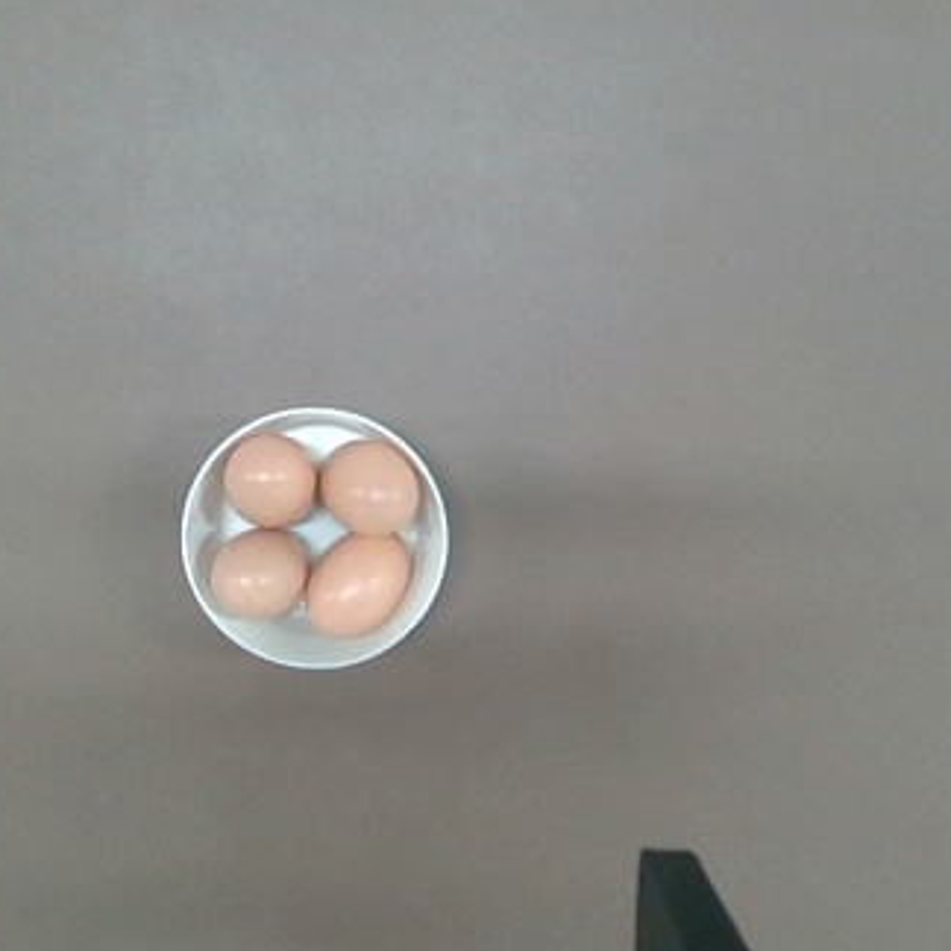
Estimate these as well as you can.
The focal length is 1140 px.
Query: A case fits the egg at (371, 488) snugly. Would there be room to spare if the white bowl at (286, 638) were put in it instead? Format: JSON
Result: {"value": "no"}
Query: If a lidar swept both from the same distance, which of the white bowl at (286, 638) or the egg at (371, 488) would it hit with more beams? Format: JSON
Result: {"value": "the white bowl"}
